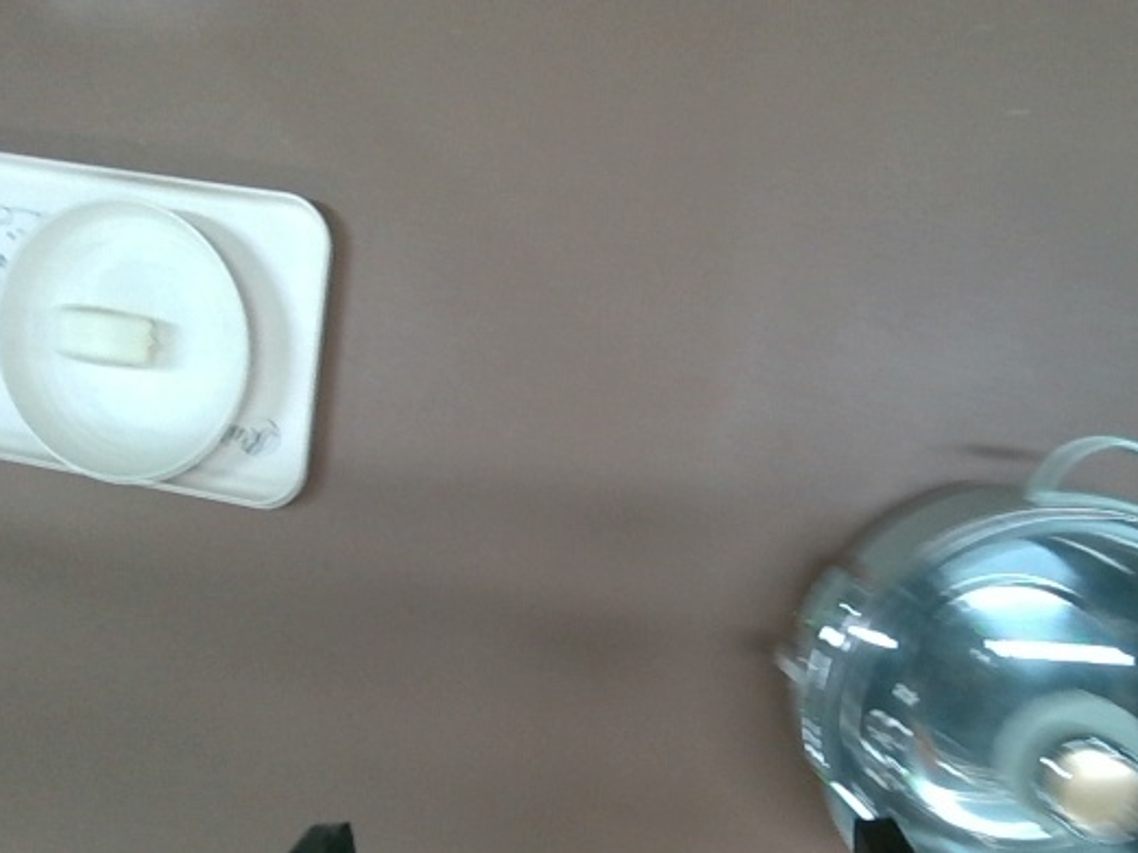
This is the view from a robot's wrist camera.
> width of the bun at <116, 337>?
approximately 4.1 centimetres
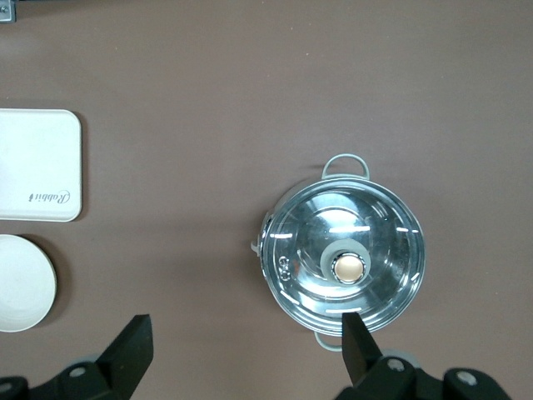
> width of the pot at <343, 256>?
approximately 24.1 centimetres
